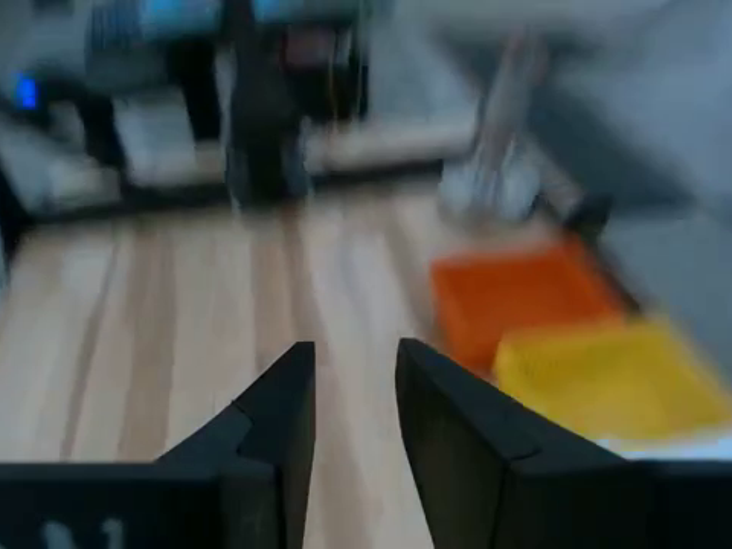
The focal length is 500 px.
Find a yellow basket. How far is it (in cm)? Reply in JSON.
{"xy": [613, 378], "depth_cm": 45.2}
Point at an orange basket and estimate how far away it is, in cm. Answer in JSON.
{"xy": [505, 292], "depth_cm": 54.8}
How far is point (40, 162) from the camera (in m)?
0.874
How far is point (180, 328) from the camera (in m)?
0.581
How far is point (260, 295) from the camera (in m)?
0.614
